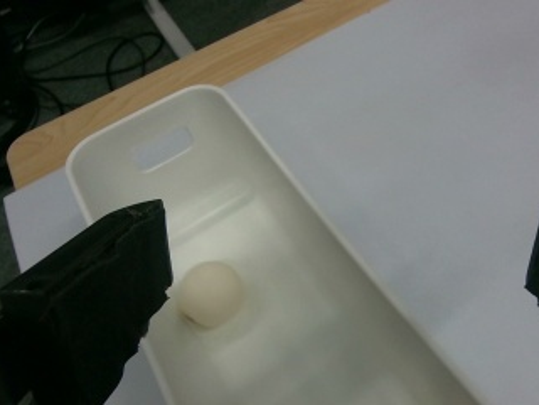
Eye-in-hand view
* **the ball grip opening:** 43 millimeters
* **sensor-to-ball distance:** 245 millimeters
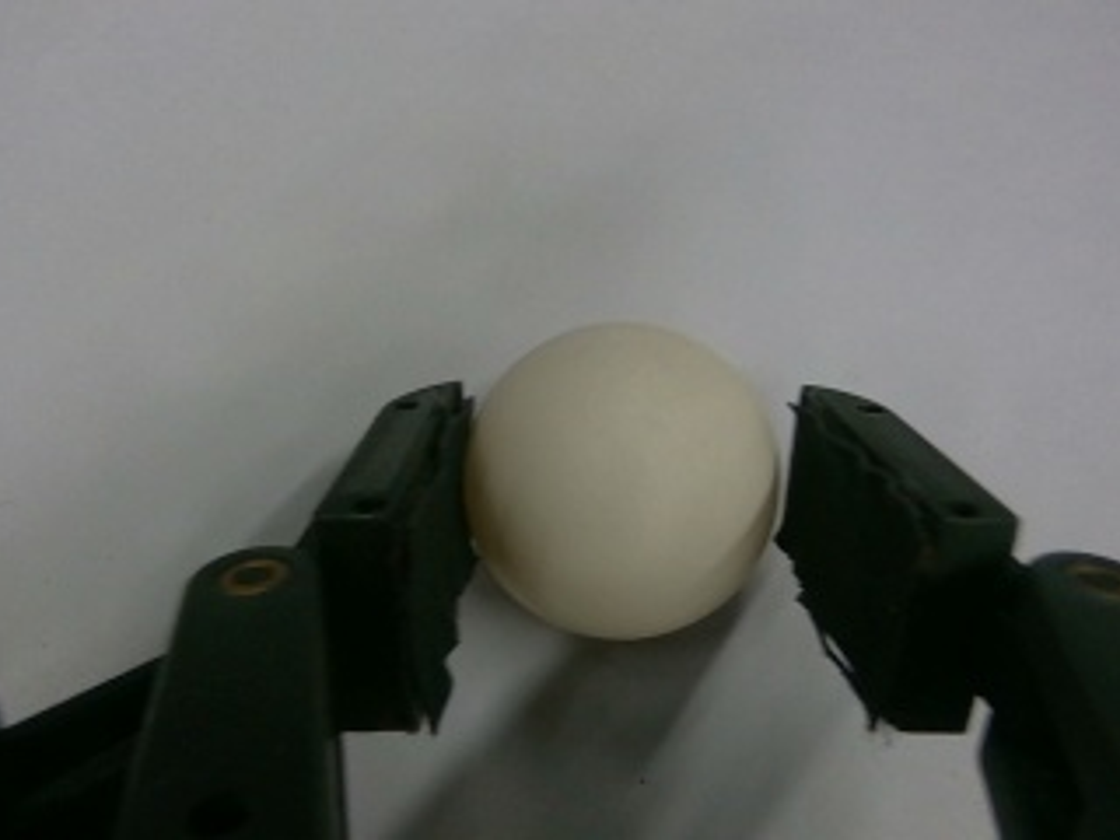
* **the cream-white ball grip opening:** 34 millimeters
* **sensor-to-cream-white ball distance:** 72 millimeters
